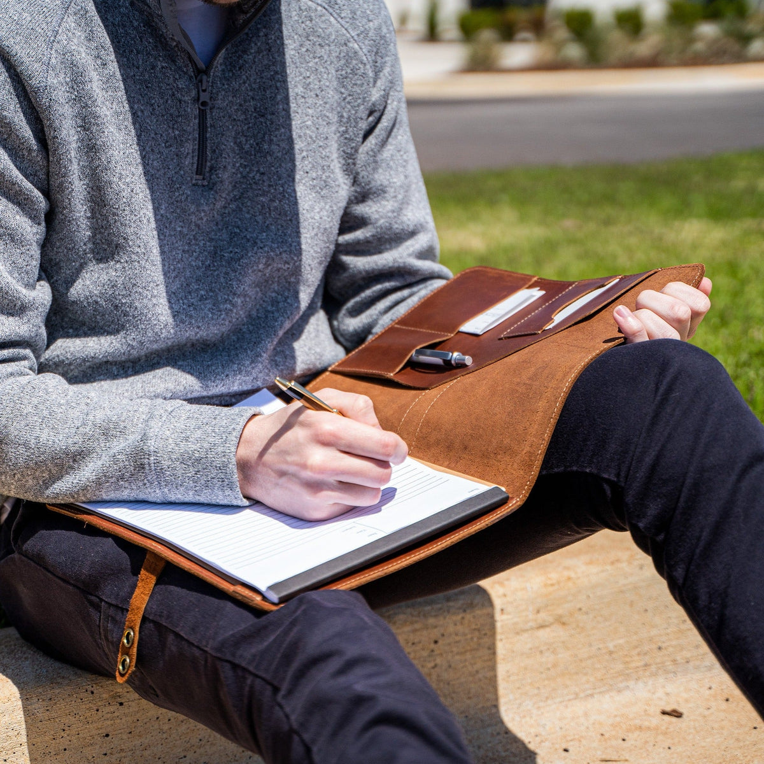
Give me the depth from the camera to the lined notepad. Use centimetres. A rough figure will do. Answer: 83 cm
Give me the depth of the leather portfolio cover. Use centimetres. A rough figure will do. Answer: 93 cm
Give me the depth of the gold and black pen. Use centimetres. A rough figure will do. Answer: 87 cm
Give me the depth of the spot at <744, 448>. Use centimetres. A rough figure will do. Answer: 83 cm
